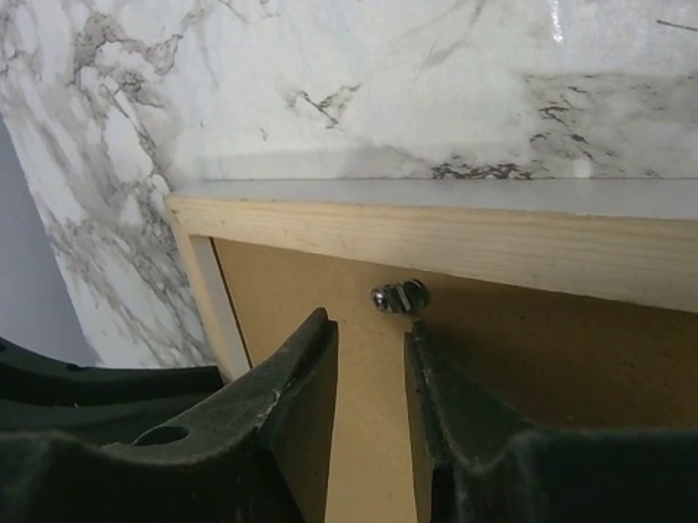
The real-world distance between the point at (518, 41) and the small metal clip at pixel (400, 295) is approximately 6.7 cm.
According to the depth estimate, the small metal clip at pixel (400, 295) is 14.8 cm from the camera.
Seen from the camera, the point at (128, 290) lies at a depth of 39.4 cm.
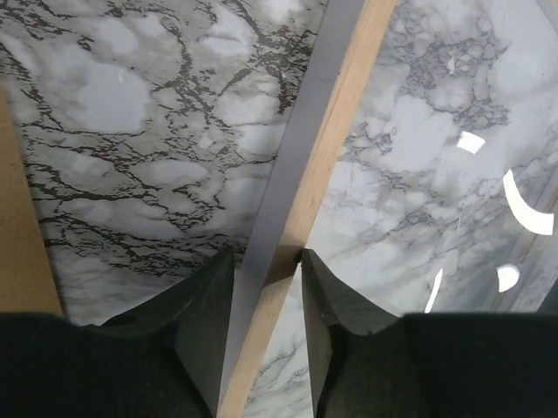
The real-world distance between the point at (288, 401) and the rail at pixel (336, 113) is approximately 19.1 cm.
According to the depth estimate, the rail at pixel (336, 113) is 13.1 cm from the camera.
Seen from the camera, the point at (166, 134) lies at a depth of 11.8 cm.
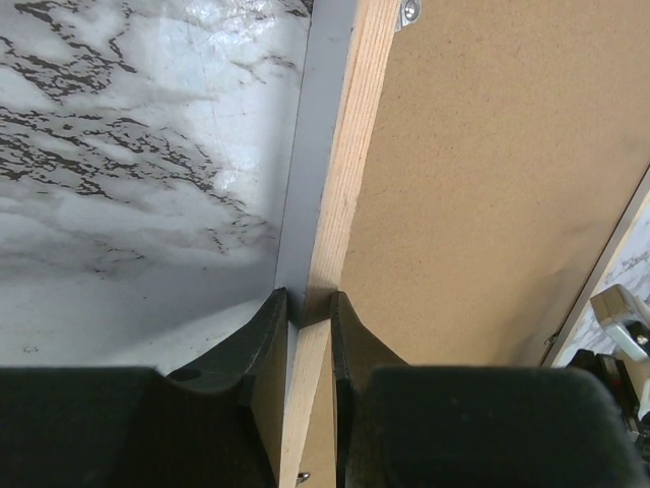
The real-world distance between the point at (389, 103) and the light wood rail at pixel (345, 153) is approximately 3.3 cm.
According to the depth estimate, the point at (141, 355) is 13.6 cm from the camera.
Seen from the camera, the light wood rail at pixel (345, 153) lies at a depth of 12.4 cm.
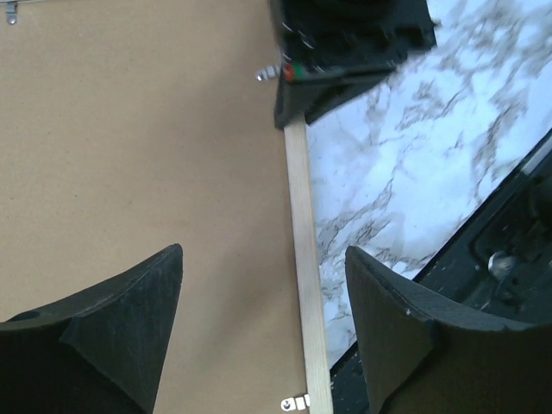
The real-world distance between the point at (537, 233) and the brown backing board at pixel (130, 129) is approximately 38.9 cm.
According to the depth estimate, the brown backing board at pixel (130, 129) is 25.3 cm from the camera.
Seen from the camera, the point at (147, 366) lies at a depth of 10.8 cm.
